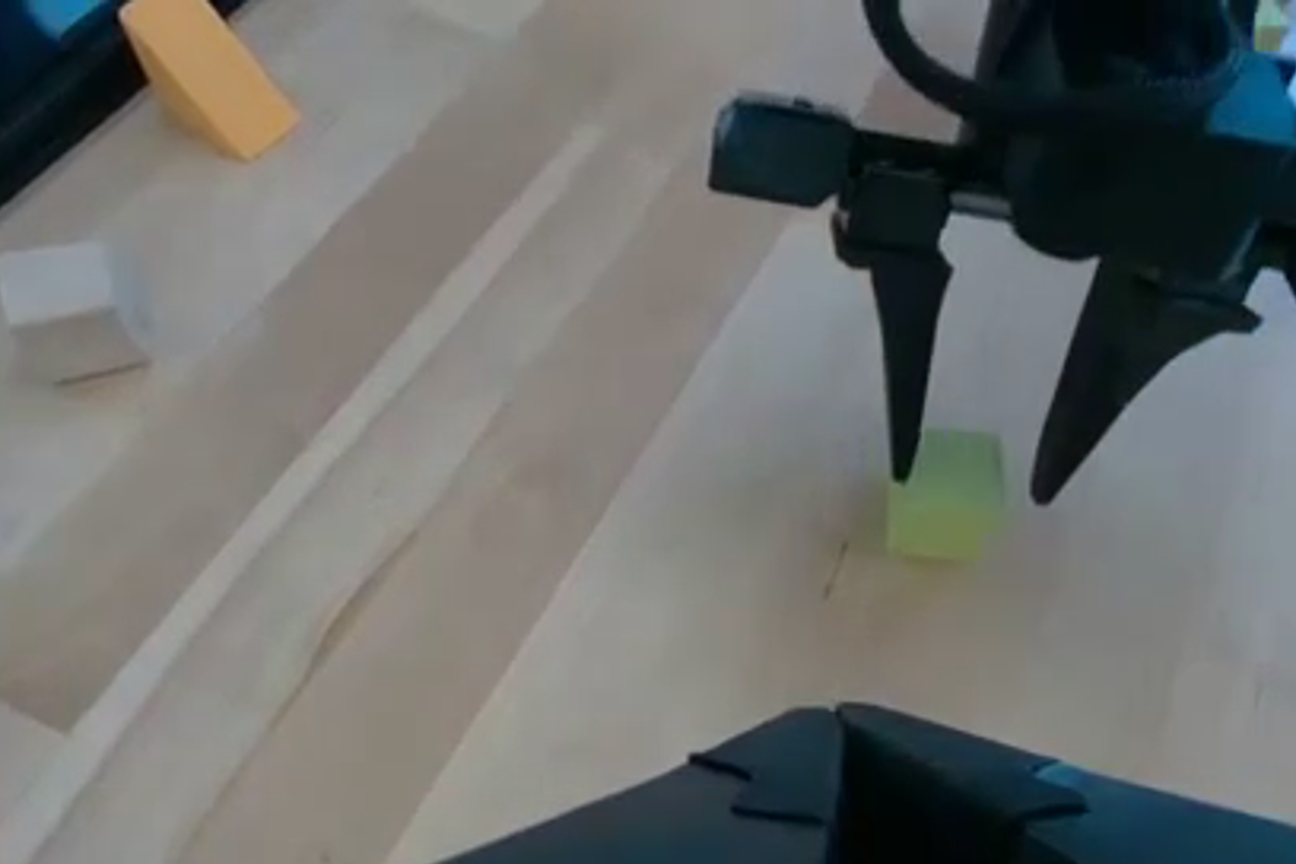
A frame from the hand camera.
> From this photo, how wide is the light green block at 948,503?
3.8 centimeters
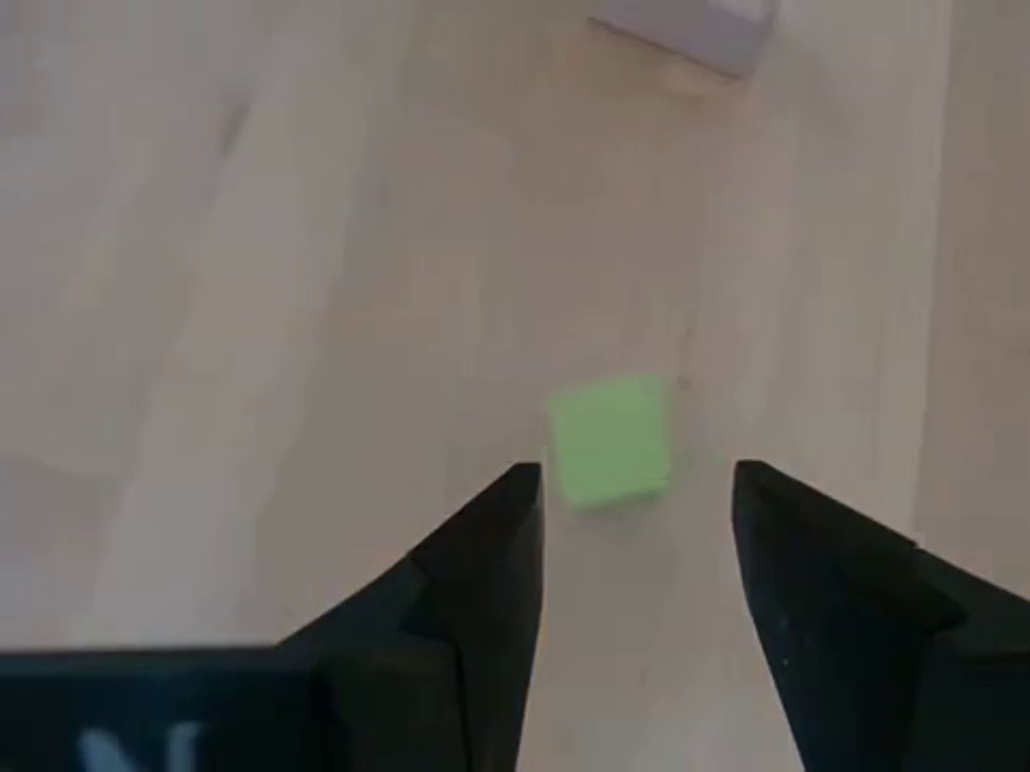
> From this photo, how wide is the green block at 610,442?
3.6 centimeters
